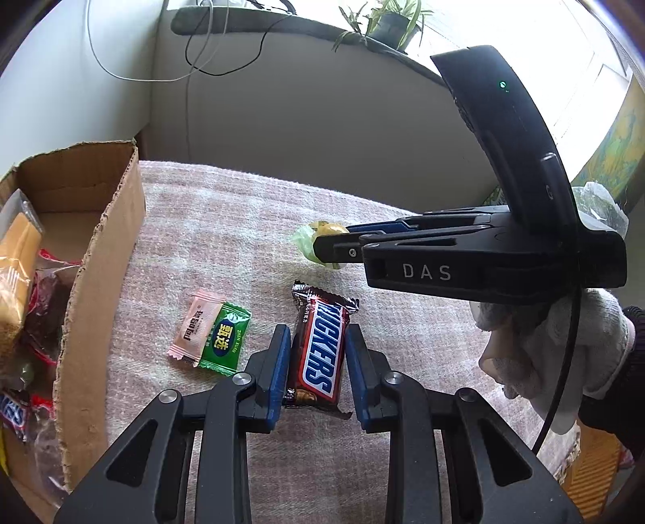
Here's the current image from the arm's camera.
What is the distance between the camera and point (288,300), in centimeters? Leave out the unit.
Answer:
17.1
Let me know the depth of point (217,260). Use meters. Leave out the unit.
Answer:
0.169
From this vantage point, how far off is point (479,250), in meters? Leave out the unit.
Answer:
0.071
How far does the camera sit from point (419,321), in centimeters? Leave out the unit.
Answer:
19.9
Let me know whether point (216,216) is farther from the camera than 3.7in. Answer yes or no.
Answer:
Yes
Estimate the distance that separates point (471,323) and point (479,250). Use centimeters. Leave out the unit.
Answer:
19.5
